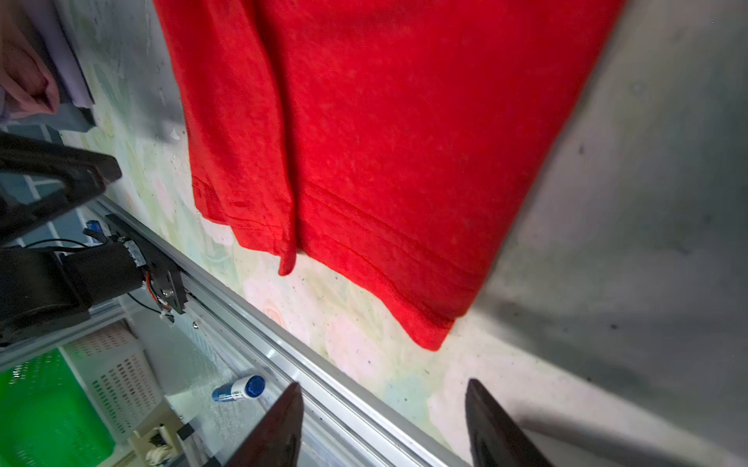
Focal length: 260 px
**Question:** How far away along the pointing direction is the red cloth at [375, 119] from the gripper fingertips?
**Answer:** ~0.051 m

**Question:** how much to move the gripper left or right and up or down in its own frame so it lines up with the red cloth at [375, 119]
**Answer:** 0.002 m left and 0.082 m up

